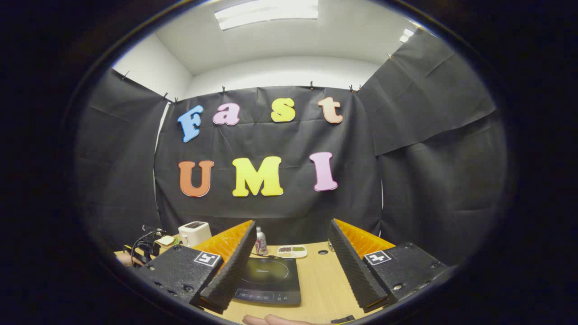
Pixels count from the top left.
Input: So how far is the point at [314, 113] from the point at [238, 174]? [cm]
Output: 83.6 cm.
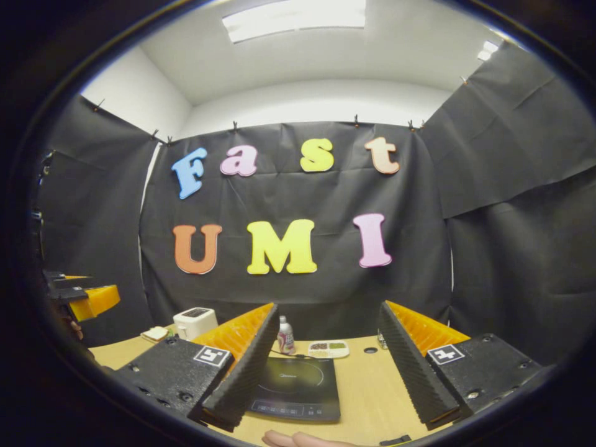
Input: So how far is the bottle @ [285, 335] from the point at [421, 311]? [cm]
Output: 71.3 cm.
